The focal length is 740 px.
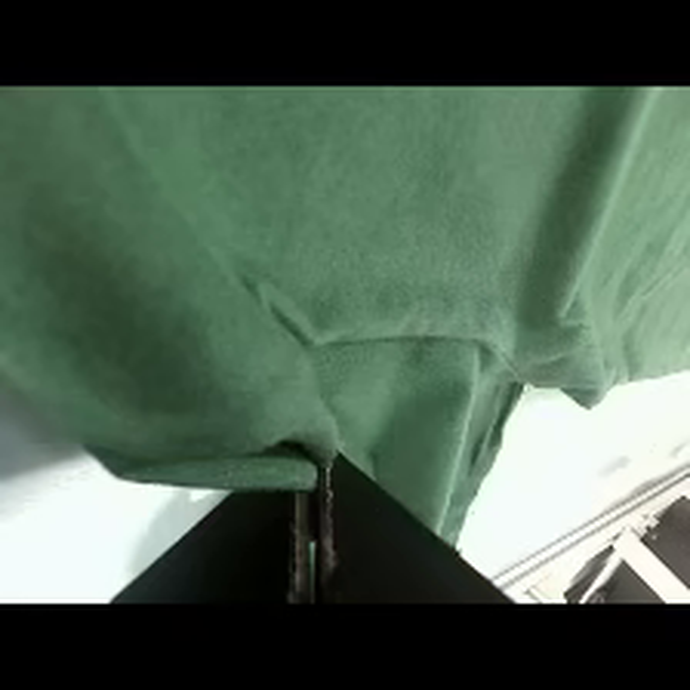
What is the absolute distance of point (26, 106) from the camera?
96 mm

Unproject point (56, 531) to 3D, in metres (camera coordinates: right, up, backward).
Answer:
(-0.054, -0.036, -0.151)

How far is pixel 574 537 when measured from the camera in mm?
488

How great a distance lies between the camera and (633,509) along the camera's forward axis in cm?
56.6

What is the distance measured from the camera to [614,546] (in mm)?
586

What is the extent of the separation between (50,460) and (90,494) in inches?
0.62

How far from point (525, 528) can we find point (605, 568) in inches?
9.68

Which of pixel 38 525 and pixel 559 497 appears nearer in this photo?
pixel 38 525

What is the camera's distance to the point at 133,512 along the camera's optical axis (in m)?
0.163

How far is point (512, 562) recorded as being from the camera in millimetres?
422

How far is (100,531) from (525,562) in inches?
13.35

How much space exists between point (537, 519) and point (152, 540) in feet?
0.921

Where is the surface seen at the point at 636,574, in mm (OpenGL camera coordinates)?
(247, -171, -582)

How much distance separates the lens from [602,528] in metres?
0.529

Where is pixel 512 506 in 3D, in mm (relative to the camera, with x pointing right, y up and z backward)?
(92, -72, -357)

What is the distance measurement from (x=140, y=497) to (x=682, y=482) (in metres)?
0.588

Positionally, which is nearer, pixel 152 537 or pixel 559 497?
pixel 152 537

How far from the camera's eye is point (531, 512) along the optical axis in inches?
15.29

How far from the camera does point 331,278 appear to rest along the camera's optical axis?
0.158 meters

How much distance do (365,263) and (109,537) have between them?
0.270 ft
